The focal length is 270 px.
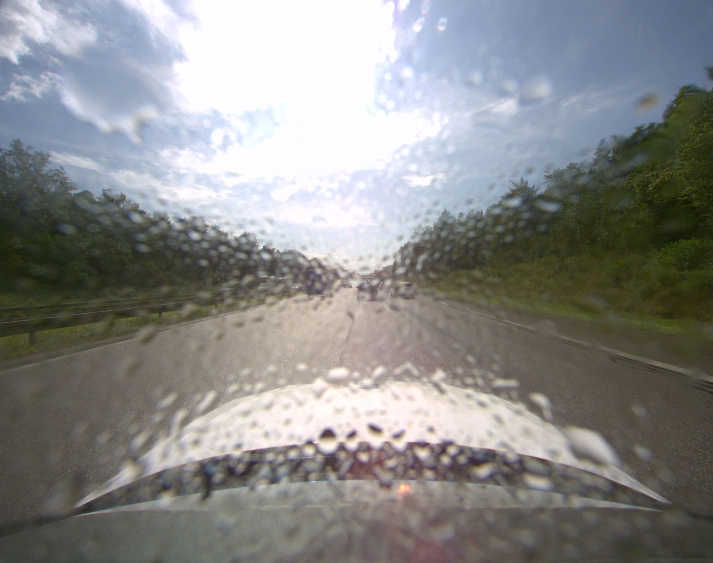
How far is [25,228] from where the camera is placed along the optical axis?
2856cm

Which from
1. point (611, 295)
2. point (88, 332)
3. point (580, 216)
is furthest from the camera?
point (580, 216)

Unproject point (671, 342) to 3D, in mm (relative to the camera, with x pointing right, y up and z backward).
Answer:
(7214, -1446, -6218)

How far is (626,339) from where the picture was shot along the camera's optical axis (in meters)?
6.65

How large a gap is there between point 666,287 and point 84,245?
52.6 m

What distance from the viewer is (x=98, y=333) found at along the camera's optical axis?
7709mm

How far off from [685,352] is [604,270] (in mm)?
10718

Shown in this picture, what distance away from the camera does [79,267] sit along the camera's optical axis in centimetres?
3101

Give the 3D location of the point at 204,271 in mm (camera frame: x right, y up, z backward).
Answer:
(-34641, 1829, -58751)

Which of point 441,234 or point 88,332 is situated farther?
point 441,234

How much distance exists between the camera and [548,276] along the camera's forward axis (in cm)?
1931

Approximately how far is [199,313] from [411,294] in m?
15.5

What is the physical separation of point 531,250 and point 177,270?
185ft

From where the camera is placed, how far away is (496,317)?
1068 centimetres

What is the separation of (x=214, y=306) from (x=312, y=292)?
32.0 ft

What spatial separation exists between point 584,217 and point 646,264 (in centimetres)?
914

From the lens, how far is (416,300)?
1970 centimetres

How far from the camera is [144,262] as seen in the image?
43.8 meters

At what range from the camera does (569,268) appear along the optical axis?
18.5 metres

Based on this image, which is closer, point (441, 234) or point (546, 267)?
point (546, 267)

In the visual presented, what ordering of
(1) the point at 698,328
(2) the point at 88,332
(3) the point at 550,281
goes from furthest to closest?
(3) the point at 550,281 → (1) the point at 698,328 → (2) the point at 88,332

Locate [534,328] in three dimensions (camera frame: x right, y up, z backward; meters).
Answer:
(5.33, -1.48, -8.24)

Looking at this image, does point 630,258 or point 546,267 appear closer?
point 630,258
